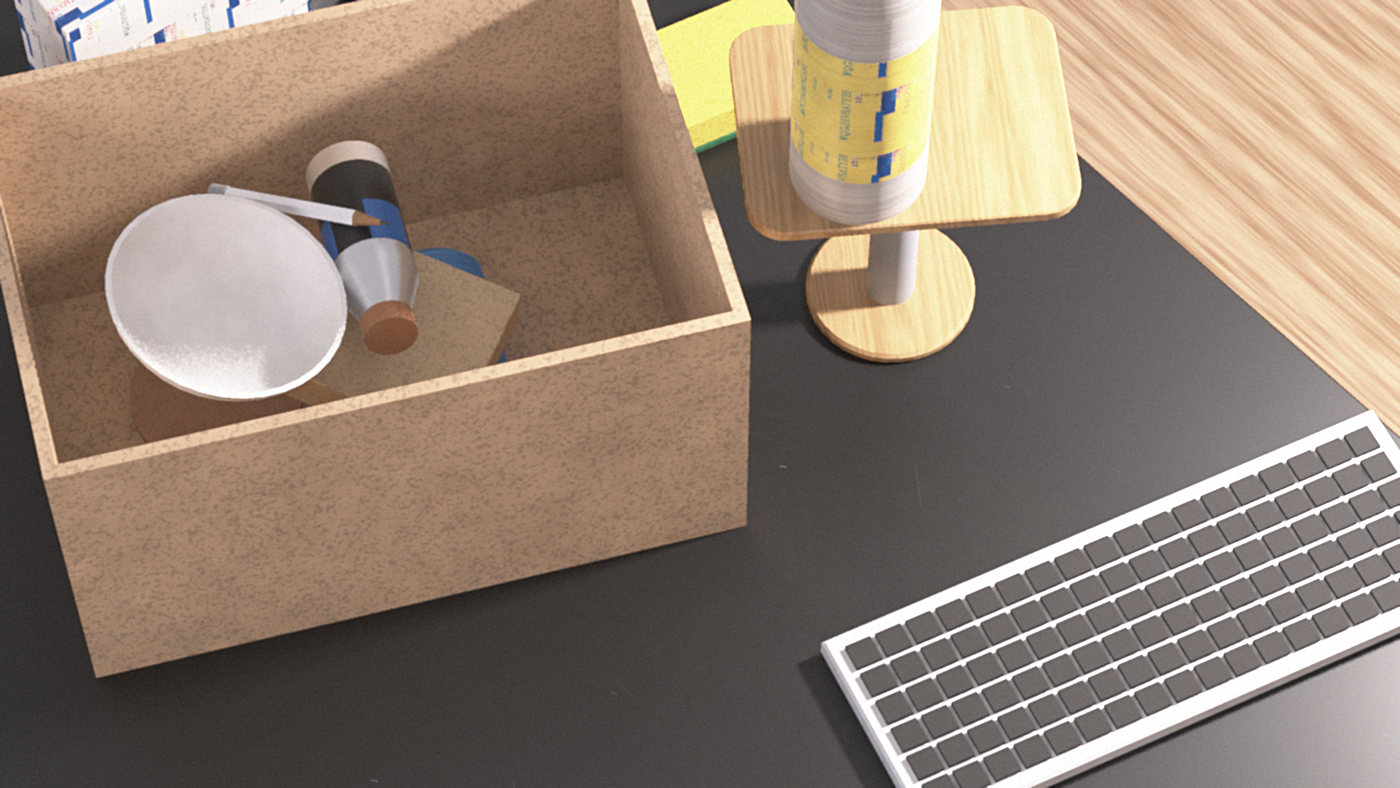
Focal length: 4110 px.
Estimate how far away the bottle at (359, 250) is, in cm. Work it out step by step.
Actual span: about 4.4 cm
Opposite edges: (331, 258), (407, 237)
Apparent span = sqrt((407 - 331)^2 + (258 - 237)^2) = 79 px
Depth = focal length * actual span / apparent span = 4110 * 4.4 / 79 = 228.9 cm
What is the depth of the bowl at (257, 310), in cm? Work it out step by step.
Actual span: about 13.3 cm
Opposite edges: (109, 256), (340, 340)
Apparent span = sqrt((340 - 109)^2 + (340 - 256)^2) = 246 px
Depth = focal length * actual span / apparent span = 4110 * 13.3 / 246 = 222.2 cm
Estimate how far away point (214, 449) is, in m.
2.149
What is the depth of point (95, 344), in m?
2.430
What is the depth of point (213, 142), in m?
2.354
